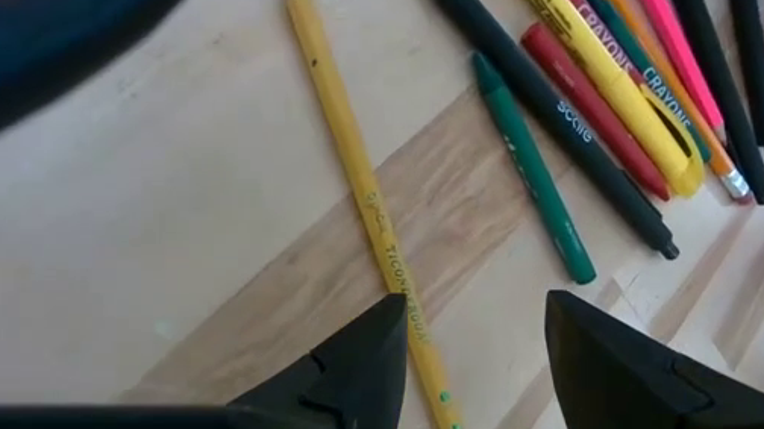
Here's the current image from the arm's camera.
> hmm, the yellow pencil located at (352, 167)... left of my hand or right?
left
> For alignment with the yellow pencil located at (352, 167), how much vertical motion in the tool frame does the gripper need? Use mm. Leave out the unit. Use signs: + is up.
25
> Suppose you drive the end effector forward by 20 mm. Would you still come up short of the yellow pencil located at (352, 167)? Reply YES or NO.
YES
